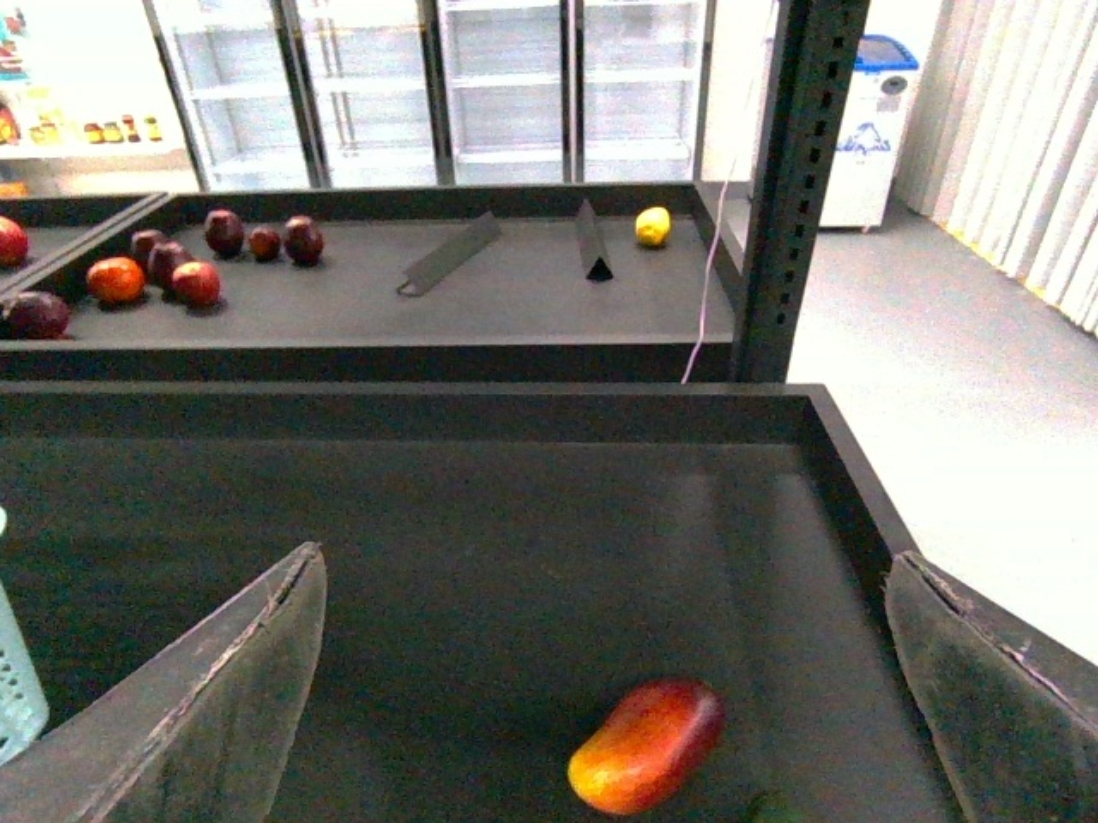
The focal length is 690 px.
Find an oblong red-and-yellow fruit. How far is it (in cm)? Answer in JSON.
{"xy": [647, 746], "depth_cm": 45.4}
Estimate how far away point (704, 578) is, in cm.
65.0
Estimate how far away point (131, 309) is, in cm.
114.6
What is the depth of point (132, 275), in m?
1.162
